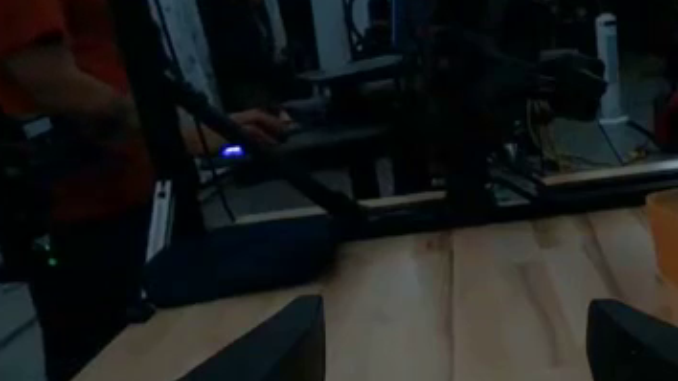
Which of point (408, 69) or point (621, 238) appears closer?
point (621, 238)

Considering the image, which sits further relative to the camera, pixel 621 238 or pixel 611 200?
pixel 611 200

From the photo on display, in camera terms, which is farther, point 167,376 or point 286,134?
point 286,134

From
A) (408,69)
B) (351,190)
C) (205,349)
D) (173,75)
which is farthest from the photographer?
(351,190)

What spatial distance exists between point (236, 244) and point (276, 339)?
2.199 ft

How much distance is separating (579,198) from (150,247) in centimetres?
51.7

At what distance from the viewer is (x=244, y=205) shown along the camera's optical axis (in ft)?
3.327

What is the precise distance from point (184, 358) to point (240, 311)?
0.088 meters

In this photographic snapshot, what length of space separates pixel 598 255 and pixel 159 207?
51.1 centimetres

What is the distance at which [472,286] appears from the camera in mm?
590

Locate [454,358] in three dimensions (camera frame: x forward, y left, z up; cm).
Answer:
(46.9, -8.9, -13.0)

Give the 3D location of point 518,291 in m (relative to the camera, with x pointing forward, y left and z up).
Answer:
(0.556, -0.164, -0.093)

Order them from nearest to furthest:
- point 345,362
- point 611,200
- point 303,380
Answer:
point 303,380, point 345,362, point 611,200

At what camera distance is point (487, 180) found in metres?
0.758

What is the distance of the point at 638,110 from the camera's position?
461.7cm

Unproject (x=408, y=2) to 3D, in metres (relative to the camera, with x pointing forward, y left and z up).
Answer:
(1.458, -0.165, 0.434)

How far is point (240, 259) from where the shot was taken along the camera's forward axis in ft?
2.326

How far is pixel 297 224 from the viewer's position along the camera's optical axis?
0.757 meters

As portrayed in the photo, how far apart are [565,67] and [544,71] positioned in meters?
0.022

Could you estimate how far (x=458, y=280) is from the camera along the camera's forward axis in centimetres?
60.6

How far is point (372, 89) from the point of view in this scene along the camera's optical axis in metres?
1.200

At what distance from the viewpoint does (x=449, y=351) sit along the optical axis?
480 mm

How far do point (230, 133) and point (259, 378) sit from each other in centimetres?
71.1
